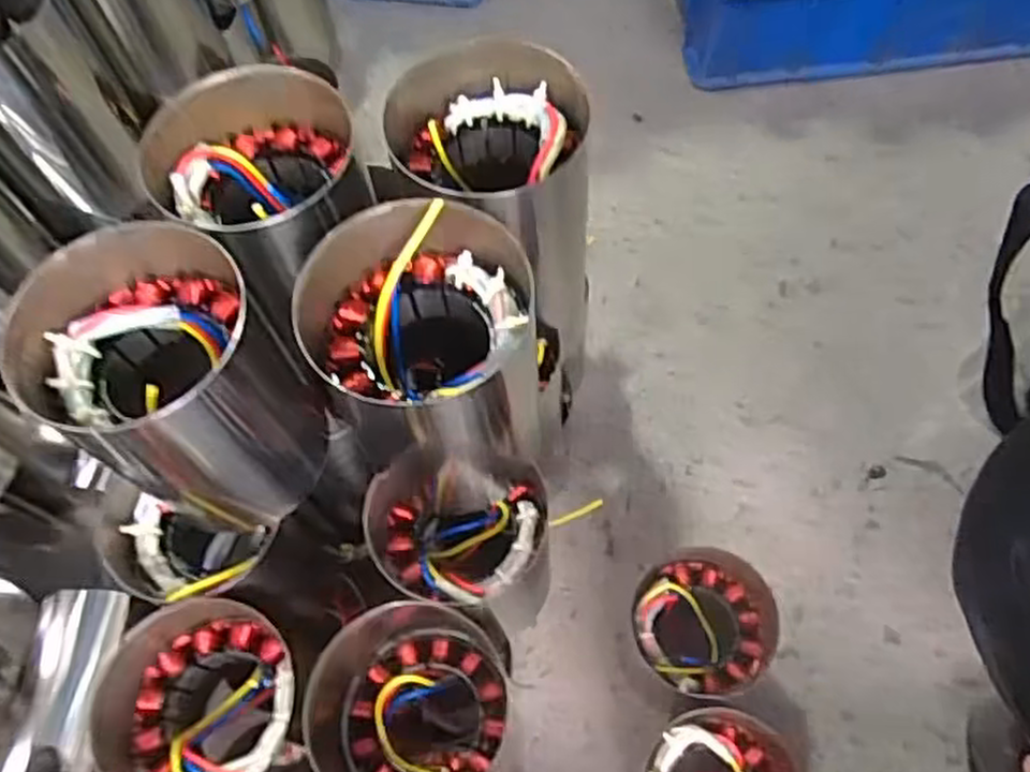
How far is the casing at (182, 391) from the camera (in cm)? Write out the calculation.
Edges: (25, 278), (324, 471)
Physical span ≈ 16.1 cm
Apparent span = sqrt((324 - 25)^2 + (471 - 278)^2) = 356 px
Focal length ≈ 810 px
Distance = focal length * physical span / apparent span = 810 * 16.1 / 356 = 36.6 cm
